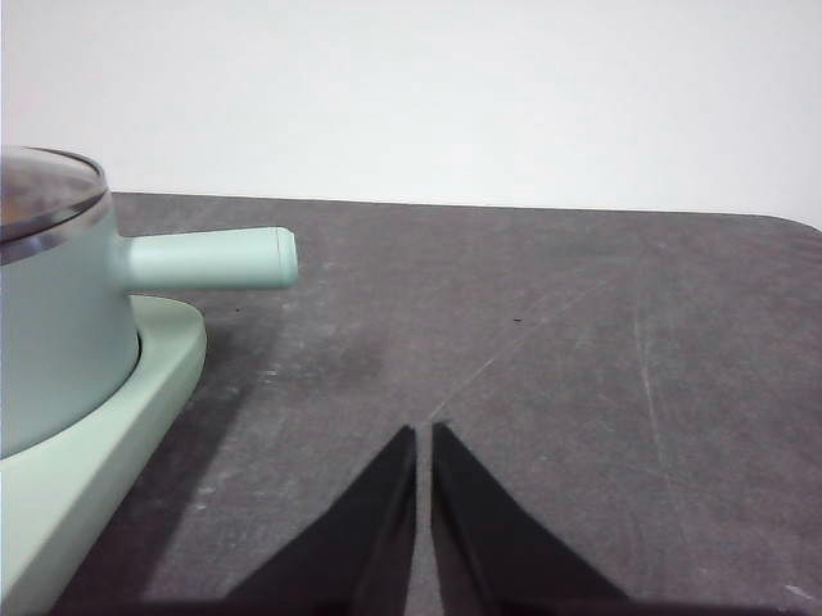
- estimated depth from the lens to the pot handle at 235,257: 11.0 in
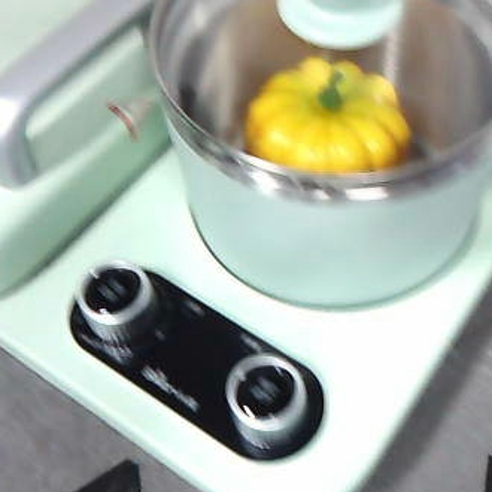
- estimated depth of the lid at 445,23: 12.0 in
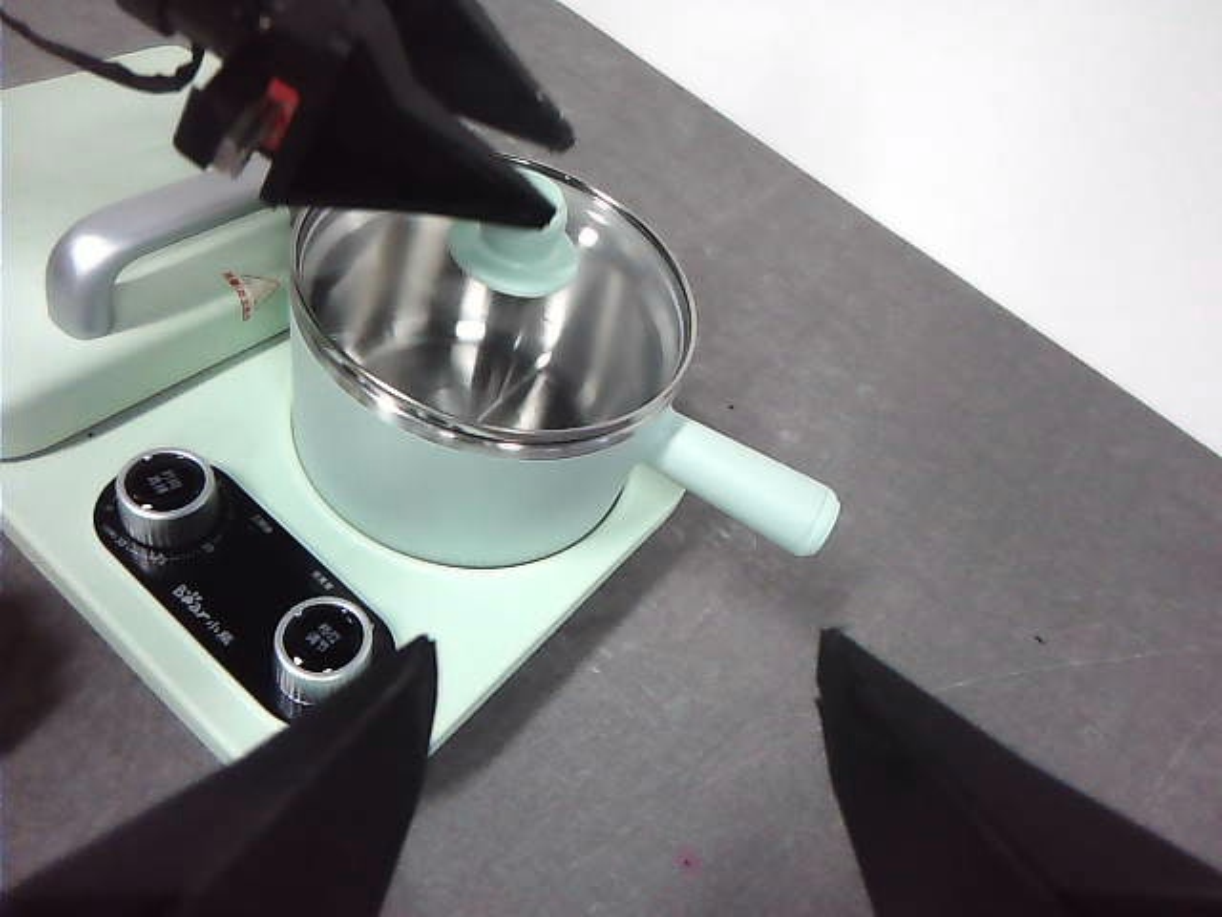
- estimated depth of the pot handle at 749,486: 13.9 in
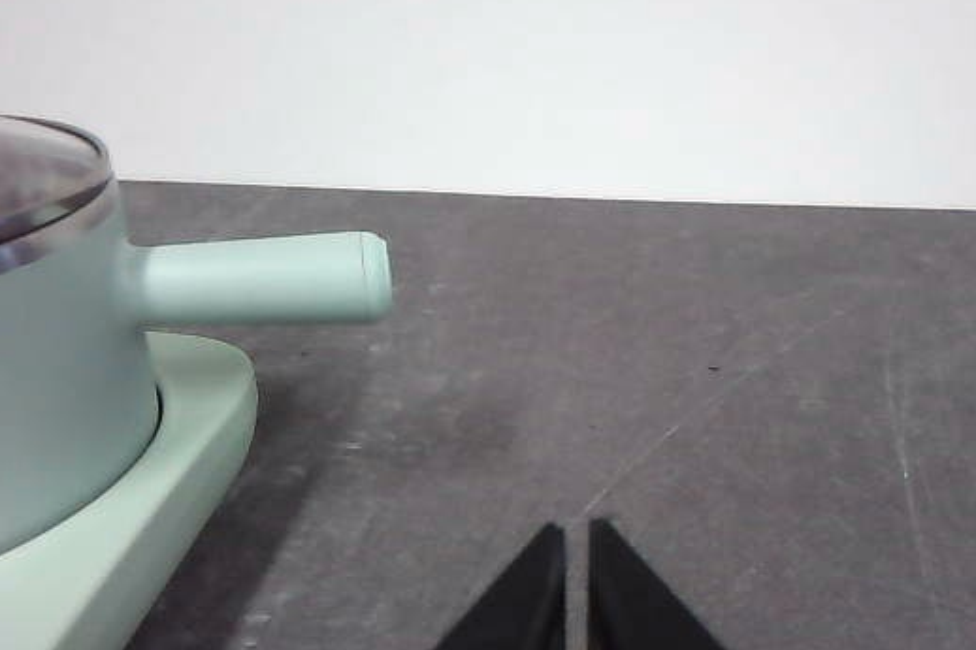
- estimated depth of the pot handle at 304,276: 11.0 in
